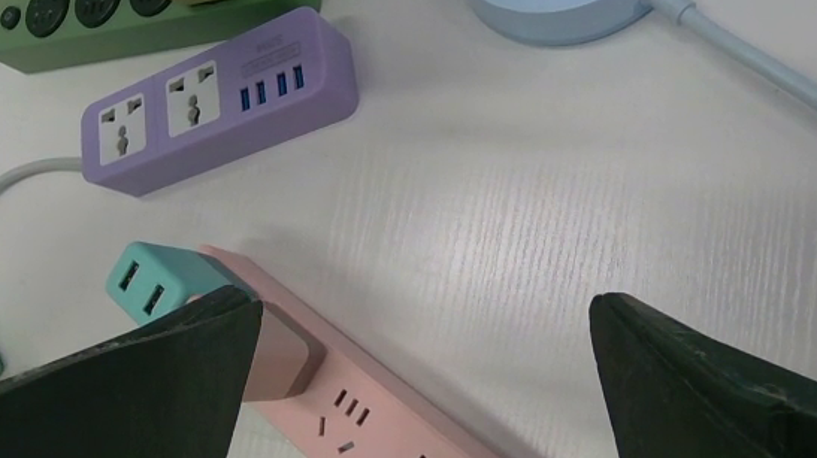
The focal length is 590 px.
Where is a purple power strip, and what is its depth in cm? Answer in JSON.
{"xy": [275, 84], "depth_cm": 27.8}
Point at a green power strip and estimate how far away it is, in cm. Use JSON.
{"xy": [82, 21], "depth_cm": 34.3}
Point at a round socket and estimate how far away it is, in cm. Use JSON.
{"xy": [50, 3], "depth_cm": 35.8}
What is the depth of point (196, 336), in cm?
11.3
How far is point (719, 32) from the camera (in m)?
0.22
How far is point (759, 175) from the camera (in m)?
0.22
